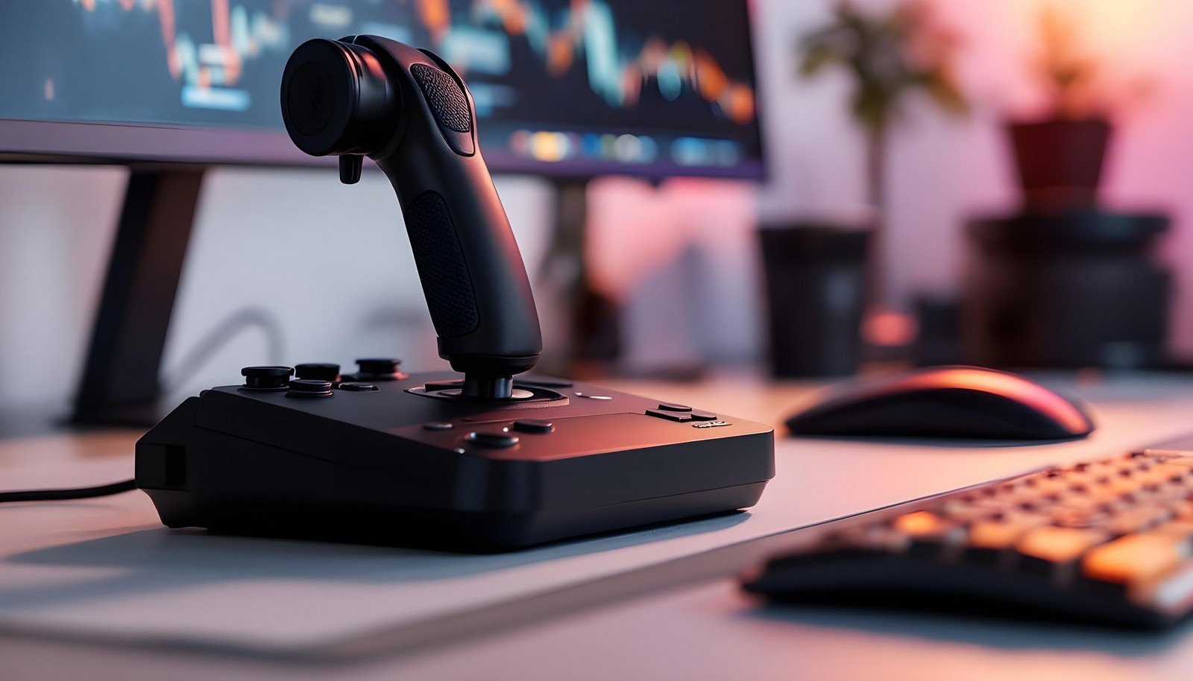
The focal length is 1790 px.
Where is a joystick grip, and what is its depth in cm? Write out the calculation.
Location: (425, 186)
Endpoints: (339, 41), (530, 367)
Span in the image = sqrt((530 - 339)**2 + (367 - 41)**2) = 378 px
Physical span ~ 13.3 cm
Distance from the camera = focal length * physical span / span in the image = 1790 * 13.3 / 378 = 63.0 cm
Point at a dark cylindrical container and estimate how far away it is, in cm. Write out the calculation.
Location: (1067, 291)
Endpoints: (964, 296), (1169, 286)
Span in the image = sqrt((1169 - 964)**2 + (296 - 286)**2) = 205 px
Physical span ~ 15.8 cm
Distance from the camera = focal length * physical span / span in the image = 1790 * 15.8 / 205 = 138.0 cm
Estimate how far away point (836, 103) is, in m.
1.833
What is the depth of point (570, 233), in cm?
121.6
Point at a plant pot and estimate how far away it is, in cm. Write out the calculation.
Location: (1059, 161)
Endpoints: (1026, 206), (1094, 118)
Span in the image = sqrt((1094 - 1026)**2 + (206 - 118)**2) = 111 px
Physical span ~ 9.5 cm
Distance from the camera = focal length * physical span / span in the image = 1790 * 9.5 / 111 = 153.2 cm
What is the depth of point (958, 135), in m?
1.870
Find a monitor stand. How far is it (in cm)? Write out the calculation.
Location: (137, 299)
Endpoints: (109, 424), (171, 166)
Span in the image = sqrt((171 - 109)**2 + (424 - 166)**2) = 265 px
Physical span ~ 12.9 cm
Distance from the camera = focal length * physical span / span in the image = 1790 * 12.9 / 265 = 87.1 cm
